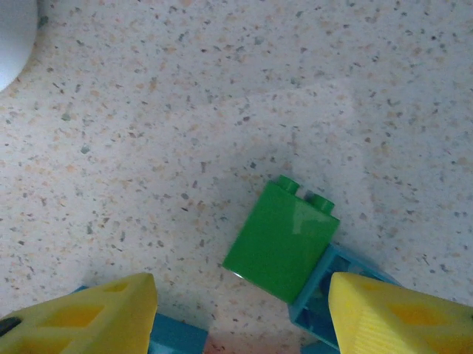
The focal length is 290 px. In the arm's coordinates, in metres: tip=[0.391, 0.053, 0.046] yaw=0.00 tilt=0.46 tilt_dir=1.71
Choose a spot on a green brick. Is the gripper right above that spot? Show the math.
Green brick: pixel (288, 230)
Where the gripper would land: (245, 268)
Offset right in the image ≈ 0.017 m
Offset up in the image ≈ 0.015 m
Image right, in the arm's axes = (cos(yaw), sin(yaw)) = (cos(0.00), sin(0.00)) = (1.000, 0.000)
Image up, in the arm's axes = (-sin(yaw), cos(yaw)) = (0.000, 1.000)
Move = offset right · image right + offset up · image up = 0.017 · (1.000, 0.000) + 0.015 · (0.000, 1.000) = (0.017, 0.015) m
Goal = tip + move = (0.391, 0.053) + (0.017, 0.015) = (0.408, 0.068) m
Distance to move = √(0.017² + 0.015²) = 0.023 m
Lined up (within 0.02 m)? 0.023 ≥ 0.02, so no
